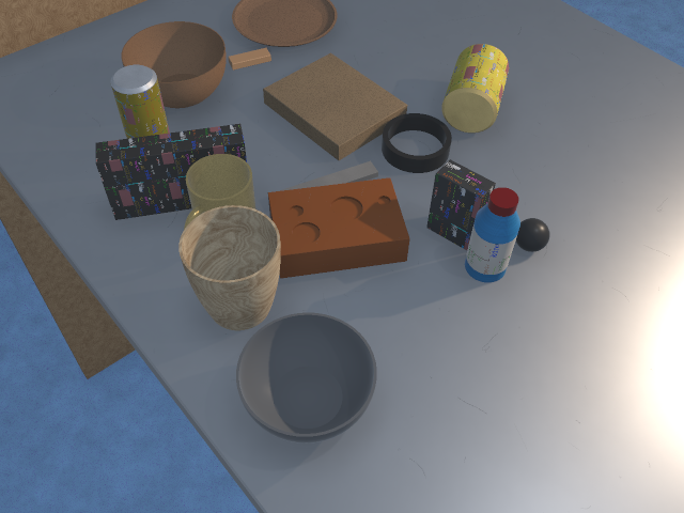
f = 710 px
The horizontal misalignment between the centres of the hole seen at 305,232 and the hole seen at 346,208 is 2.3 inches.
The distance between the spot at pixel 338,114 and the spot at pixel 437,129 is 5.3 inches.
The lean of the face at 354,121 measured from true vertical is 90 degrees.
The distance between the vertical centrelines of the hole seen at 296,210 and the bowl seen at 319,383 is 8.6 inches.
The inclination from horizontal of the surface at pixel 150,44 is 77 degrees.
